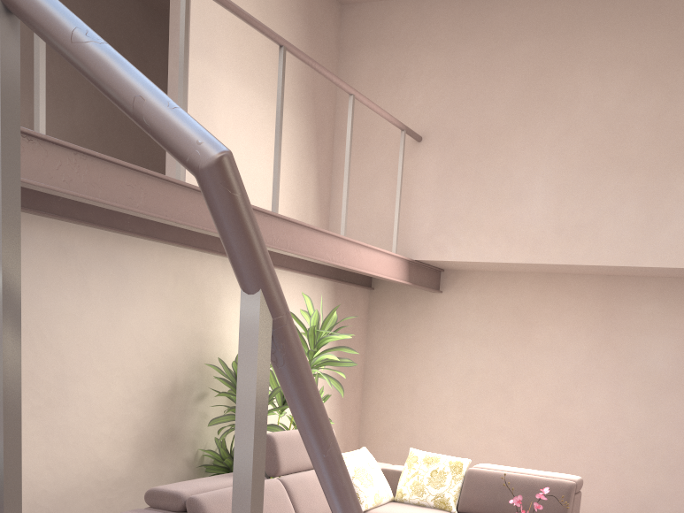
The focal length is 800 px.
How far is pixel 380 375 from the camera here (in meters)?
7.66

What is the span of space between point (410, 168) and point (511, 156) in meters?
0.86

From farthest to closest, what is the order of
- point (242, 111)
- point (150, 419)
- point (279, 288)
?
point (242, 111) > point (150, 419) > point (279, 288)

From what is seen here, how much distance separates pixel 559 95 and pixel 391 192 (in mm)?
1504

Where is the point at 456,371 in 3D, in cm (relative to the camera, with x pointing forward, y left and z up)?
(730, -103, -101)

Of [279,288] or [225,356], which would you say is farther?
[225,356]

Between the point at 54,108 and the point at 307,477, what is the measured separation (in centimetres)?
379

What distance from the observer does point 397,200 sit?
6.66 m

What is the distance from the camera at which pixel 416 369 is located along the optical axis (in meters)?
7.49

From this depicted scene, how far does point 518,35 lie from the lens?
6732mm

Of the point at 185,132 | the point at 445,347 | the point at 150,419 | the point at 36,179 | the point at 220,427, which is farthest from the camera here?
the point at 445,347

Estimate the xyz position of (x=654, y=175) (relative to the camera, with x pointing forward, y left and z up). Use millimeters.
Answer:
(6092, -2271, 580)

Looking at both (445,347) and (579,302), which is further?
(445,347)

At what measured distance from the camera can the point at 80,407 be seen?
459 centimetres

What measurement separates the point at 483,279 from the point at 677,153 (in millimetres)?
1941

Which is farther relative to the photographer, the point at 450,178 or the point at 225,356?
the point at 450,178

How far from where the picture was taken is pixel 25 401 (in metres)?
4.27

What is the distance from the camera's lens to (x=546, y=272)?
23.0ft

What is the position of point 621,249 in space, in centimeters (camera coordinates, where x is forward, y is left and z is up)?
(612, -208, 6)

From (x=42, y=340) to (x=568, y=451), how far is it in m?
4.40

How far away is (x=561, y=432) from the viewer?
677cm

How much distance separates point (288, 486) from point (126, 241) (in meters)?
1.70

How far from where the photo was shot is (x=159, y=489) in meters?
4.03
